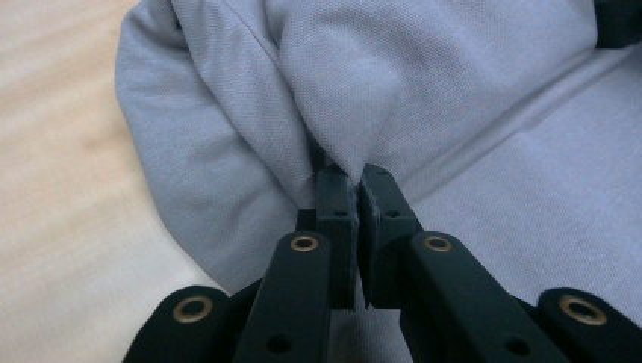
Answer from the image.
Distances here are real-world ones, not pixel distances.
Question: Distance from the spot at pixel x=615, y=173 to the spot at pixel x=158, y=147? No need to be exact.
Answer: Around 15 cm

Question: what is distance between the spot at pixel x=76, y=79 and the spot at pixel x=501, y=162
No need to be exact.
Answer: Around 18 cm

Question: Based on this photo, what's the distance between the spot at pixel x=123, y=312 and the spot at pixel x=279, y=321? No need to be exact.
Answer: Around 8 cm

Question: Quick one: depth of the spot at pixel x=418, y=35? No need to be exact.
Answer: Around 10 cm

